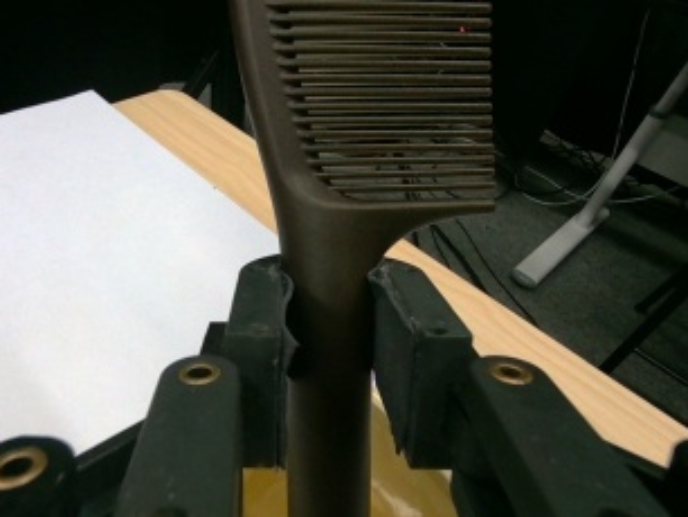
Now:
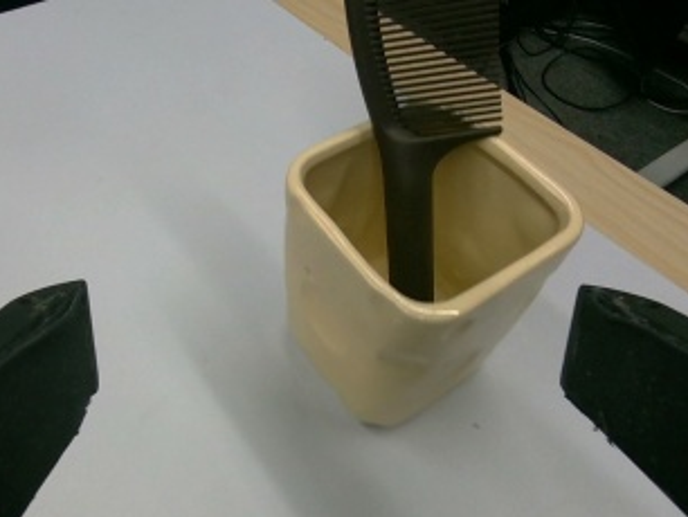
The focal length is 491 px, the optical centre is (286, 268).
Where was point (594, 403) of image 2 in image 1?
on the gripper
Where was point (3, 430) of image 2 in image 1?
on the gripper
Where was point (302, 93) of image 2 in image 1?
[187, 251]
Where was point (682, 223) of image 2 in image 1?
[580, 381]
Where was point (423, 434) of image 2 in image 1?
out of view
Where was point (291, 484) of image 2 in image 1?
out of view
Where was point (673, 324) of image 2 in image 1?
on the gripper
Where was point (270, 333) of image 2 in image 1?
out of view
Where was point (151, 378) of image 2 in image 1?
out of view
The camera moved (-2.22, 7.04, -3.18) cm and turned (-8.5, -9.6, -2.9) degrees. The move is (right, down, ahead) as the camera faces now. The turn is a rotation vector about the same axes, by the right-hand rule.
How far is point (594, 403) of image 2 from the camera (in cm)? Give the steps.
Match in image 1: it moves with the camera, so can't triangulate
Estimated depth ≈ 8.2 cm
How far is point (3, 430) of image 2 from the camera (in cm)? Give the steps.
Match in image 1: it moves with the camera, so can't triangulate
Estimated depth ≈ 6.1 cm
